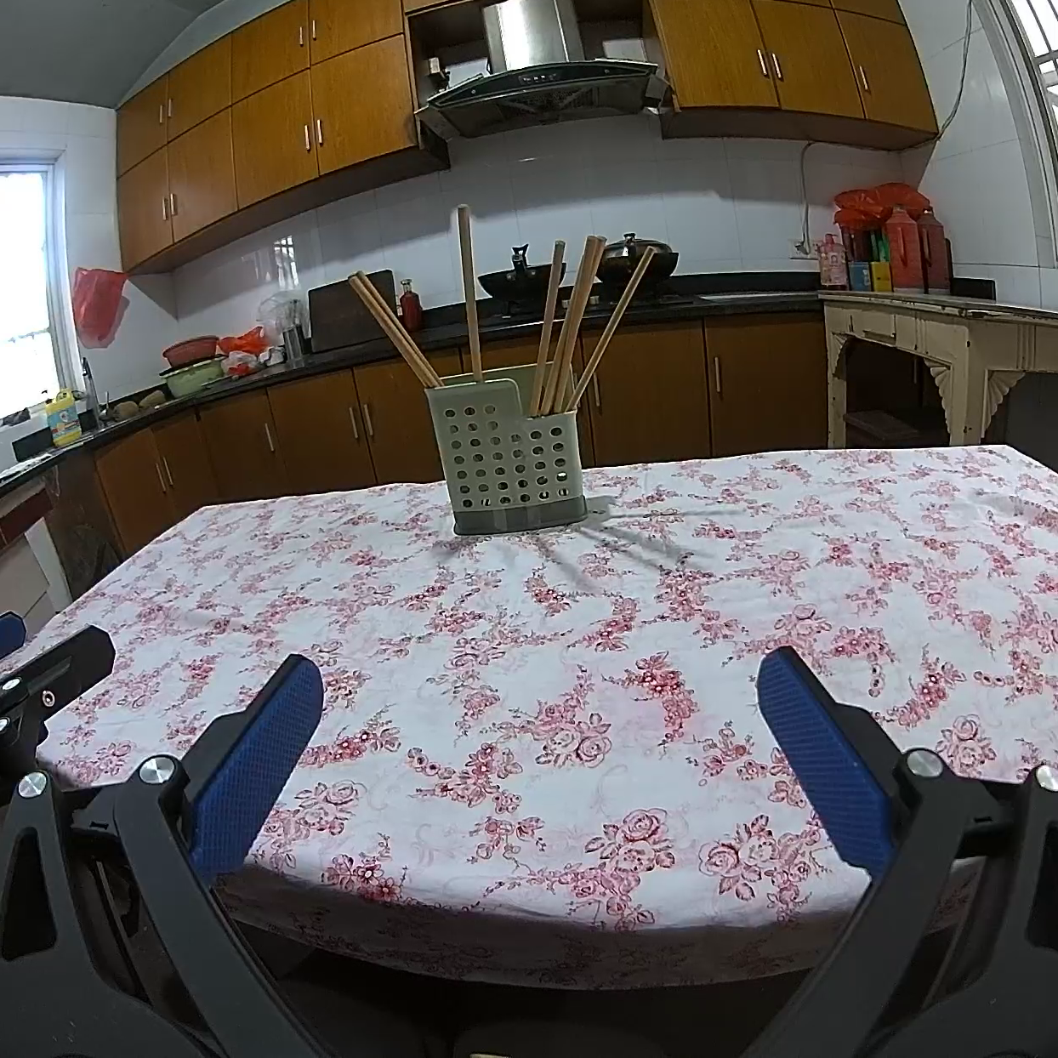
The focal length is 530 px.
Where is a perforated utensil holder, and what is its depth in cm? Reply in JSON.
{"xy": [511, 469], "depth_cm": 47.1}
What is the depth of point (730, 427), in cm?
158.9
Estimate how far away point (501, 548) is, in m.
0.462
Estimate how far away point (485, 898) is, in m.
0.169
